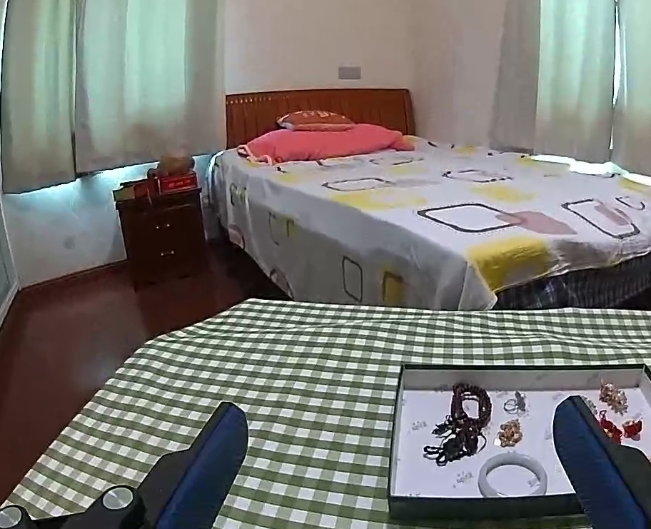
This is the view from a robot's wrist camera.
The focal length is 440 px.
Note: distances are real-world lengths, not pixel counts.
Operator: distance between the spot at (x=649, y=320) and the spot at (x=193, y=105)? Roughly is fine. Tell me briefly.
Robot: Just about 238 centimeters.
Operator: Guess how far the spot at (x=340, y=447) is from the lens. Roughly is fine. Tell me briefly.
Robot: Looks like 44 centimeters.
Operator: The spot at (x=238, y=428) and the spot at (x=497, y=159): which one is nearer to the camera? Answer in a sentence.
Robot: The spot at (x=238, y=428) is closer to the camera.
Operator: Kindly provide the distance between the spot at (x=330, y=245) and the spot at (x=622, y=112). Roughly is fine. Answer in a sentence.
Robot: It comes to 149 centimeters.
